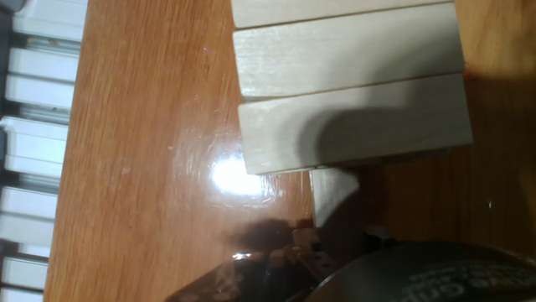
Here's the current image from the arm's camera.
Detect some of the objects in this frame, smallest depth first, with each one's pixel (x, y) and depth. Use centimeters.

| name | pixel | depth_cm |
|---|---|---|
| light wooden block | [338, 127] | 12.7 |
| light wooden block | [327, 54] | 12.7 |

